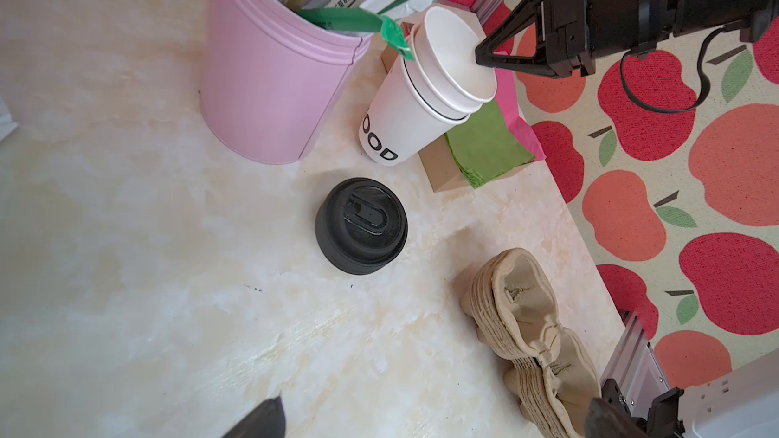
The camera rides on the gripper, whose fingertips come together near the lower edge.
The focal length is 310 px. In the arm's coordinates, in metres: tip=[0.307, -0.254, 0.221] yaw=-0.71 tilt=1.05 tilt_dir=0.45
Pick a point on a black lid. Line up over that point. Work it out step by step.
Black lid: pixel (361, 216)
Where the gripper would land: (278, 405)
Offset right in the picture ≈ 0.037 m
Offset up in the picture ≈ 0.150 m
Picture right, in the arm's axes = (cos(yaw), sin(yaw)) = (cos(-0.71), sin(-0.71)) = (0.758, -0.652)
Picture up, in the arm's axes = (-sin(yaw), cos(yaw)) = (0.652, 0.758)
Move = offset right * picture right + offset up * picture up = 0.037 * (0.758, -0.652) + 0.150 * (0.652, 0.758) = (0.126, 0.090) m
New position = tip + move = (0.307, -0.254) + (0.126, 0.090) = (0.433, -0.164) m
Length of the move = sqrt(0.126^2 + 0.090^2) = 0.155 m
Lined up before moving (within 0.02 m)? 0.155 >= 0.02, so no
